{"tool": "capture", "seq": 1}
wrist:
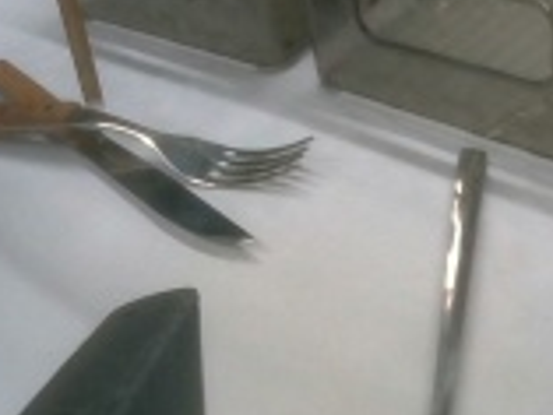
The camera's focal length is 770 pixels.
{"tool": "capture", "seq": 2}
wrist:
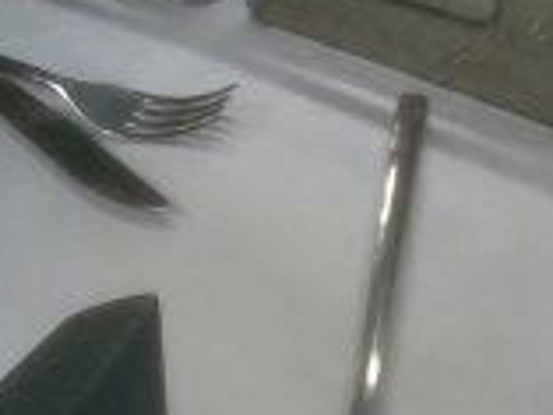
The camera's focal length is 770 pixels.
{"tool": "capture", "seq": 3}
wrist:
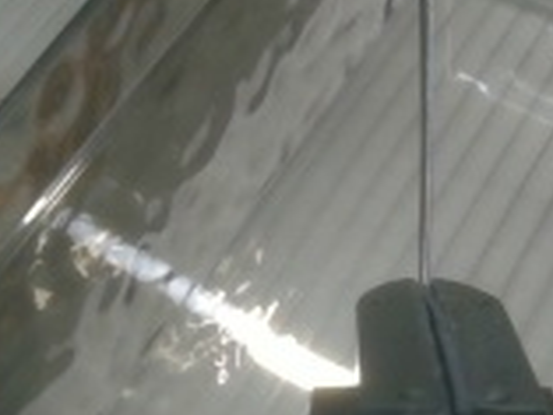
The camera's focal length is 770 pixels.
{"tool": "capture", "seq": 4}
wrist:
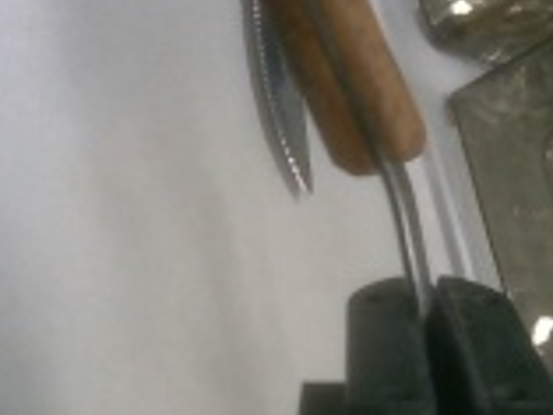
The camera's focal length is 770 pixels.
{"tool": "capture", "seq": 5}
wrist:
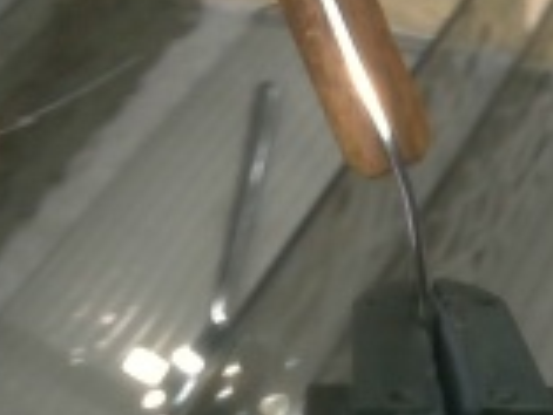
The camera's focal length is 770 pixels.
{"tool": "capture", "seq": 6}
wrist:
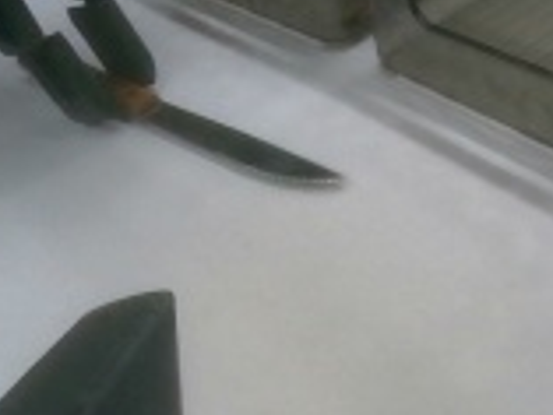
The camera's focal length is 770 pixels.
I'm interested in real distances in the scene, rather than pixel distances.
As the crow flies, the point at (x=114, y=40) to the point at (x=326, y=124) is 10.4 cm.
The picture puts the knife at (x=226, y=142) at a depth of 31.3 cm.
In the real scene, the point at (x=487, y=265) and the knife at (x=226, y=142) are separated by 12.5 cm, point to point.
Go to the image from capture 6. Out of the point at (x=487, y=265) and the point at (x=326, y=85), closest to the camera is the point at (x=487, y=265).
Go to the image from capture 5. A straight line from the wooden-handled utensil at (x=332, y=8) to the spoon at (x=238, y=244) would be 22.2 cm long.
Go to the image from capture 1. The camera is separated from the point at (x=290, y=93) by 34.4 cm.
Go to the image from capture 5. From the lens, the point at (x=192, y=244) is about 32.4 cm away.
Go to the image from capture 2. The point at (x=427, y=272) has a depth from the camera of 21.4 cm.
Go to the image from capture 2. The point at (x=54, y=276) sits 24.3 cm from the camera.
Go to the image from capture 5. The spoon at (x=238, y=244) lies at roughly 31.8 cm from the camera.
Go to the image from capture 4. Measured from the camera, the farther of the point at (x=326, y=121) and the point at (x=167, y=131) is the point at (x=167, y=131).
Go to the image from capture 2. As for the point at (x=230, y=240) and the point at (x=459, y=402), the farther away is the point at (x=230, y=240).
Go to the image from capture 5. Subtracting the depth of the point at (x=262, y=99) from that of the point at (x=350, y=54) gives -27.0 cm.
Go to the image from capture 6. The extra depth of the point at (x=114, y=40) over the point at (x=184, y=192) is 4.9 cm.
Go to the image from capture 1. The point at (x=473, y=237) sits 25.3 cm from the camera.
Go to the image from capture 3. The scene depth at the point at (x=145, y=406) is 21.3 cm.
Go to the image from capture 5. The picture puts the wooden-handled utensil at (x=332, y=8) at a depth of 10.0 cm.
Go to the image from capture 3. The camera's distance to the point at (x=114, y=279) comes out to 19.4 cm.
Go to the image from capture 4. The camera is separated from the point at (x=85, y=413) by 13.7 cm.
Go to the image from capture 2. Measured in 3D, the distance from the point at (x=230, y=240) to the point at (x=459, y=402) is 8.8 cm.
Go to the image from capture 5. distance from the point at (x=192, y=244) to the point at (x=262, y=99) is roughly 8.5 cm
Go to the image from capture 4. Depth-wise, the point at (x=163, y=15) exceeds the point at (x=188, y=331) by 3.2 cm.
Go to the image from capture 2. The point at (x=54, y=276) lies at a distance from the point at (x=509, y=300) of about 13.7 cm.
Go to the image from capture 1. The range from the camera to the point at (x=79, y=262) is 28.4 cm.
